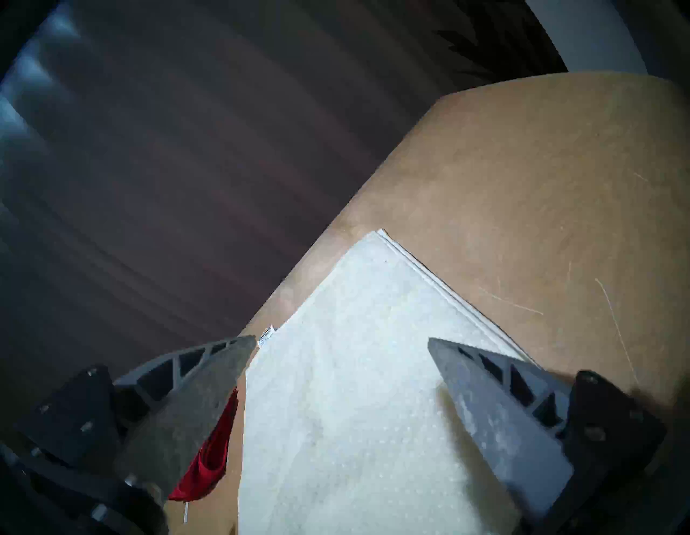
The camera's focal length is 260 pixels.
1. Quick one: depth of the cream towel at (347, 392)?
229mm
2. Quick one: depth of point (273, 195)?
1029mm
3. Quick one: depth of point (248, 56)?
809mm
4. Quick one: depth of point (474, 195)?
269mm
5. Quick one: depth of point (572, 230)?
165mm
